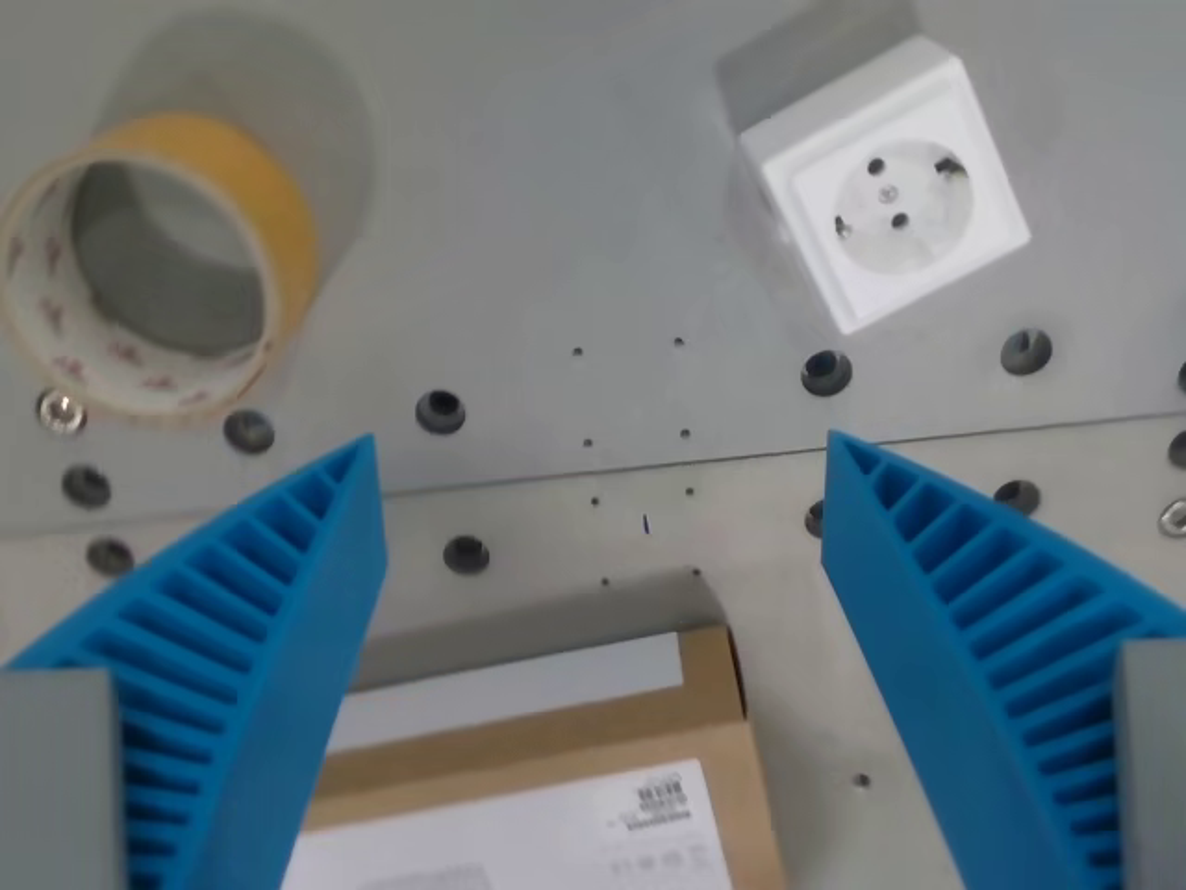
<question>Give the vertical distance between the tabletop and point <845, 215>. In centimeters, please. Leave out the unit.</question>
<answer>3.6</answer>
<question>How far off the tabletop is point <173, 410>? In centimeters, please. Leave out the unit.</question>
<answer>5.0</answer>
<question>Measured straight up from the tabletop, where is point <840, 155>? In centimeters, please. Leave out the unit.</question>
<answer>5.0</answer>
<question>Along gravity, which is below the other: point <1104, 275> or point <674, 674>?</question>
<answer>point <1104, 275></answer>
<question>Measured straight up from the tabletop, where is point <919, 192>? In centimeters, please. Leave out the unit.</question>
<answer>3.5</answer>
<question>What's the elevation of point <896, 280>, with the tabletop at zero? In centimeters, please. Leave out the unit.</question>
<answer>5.1</answer>
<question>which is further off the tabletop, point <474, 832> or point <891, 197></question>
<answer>point <474, 832></answer>
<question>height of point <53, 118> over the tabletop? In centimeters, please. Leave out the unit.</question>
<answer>0.0</answer>
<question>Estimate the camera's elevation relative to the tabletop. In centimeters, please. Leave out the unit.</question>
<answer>37.4</answer>
